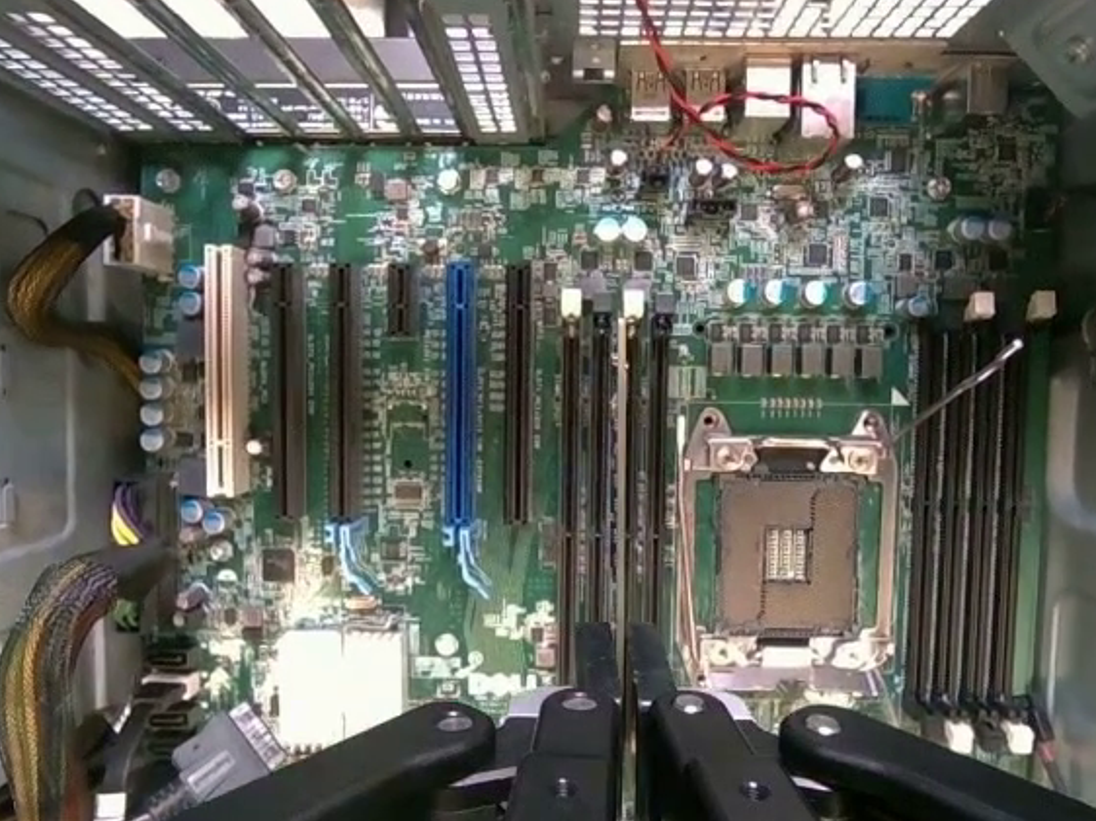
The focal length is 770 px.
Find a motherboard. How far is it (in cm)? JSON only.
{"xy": [484, 398], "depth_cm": 27.0}
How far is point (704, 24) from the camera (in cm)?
21.7
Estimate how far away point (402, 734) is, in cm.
9.9
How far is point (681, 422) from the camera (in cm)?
26.9
